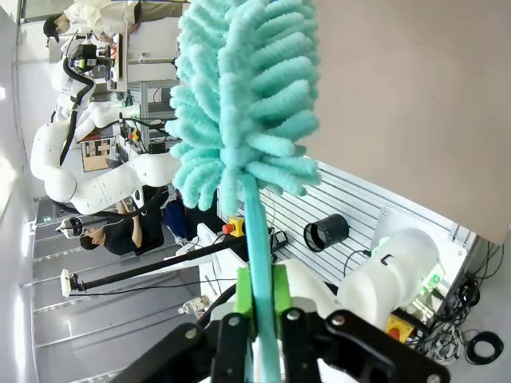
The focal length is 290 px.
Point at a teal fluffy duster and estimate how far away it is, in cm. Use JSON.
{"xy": [239, 96], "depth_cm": 11.7}
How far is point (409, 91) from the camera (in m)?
0.396
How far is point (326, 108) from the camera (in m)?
0.597
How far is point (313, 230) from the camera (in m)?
0.683
